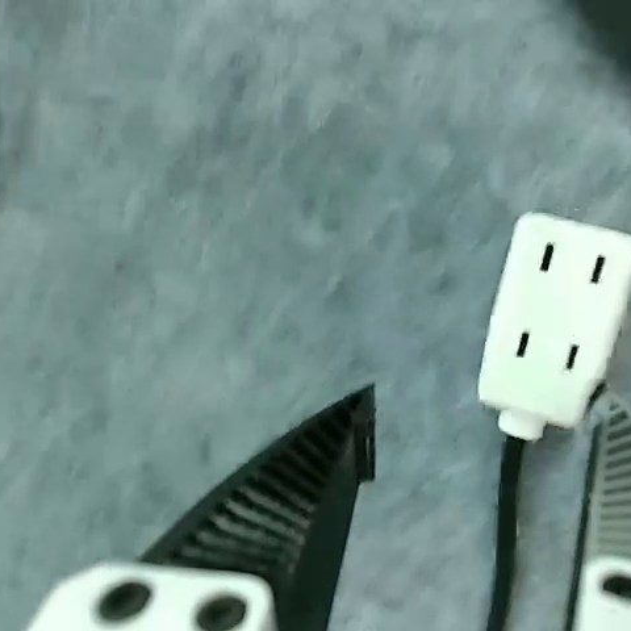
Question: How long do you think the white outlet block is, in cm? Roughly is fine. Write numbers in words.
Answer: five centimetres

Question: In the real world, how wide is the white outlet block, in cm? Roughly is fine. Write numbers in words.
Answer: three centimetres

